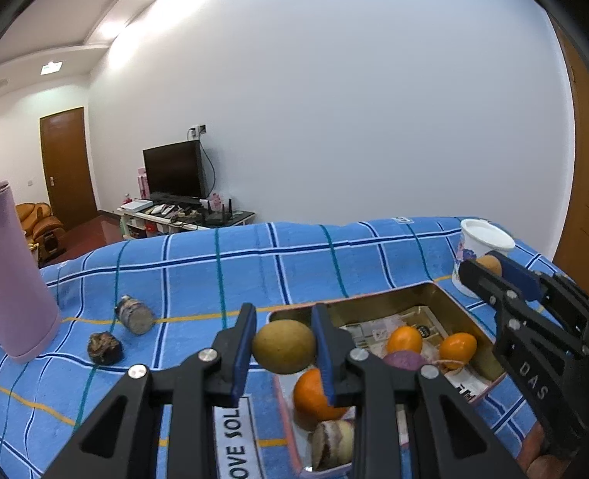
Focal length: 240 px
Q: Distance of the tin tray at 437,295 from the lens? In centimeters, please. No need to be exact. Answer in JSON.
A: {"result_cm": 24}
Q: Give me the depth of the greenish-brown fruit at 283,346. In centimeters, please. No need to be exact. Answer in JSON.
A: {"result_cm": 9}
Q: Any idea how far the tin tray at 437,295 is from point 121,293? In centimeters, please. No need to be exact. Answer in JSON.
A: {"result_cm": 41}
